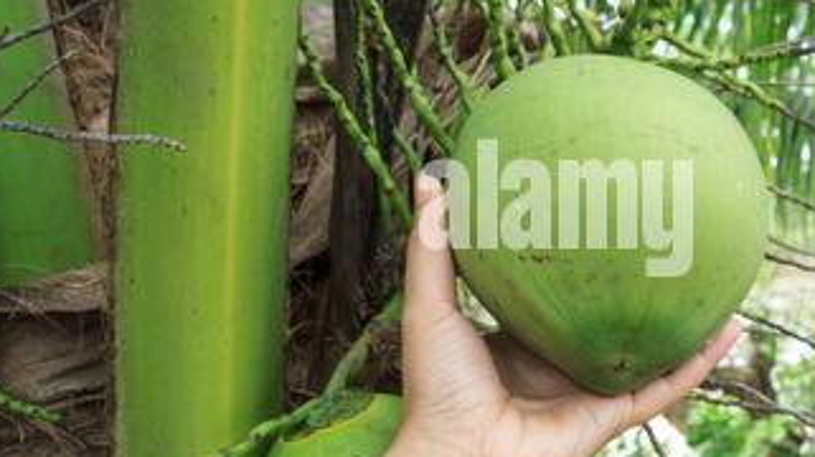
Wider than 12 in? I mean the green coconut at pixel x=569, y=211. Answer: No.
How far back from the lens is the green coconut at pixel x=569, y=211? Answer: Estimated at 87 cm.
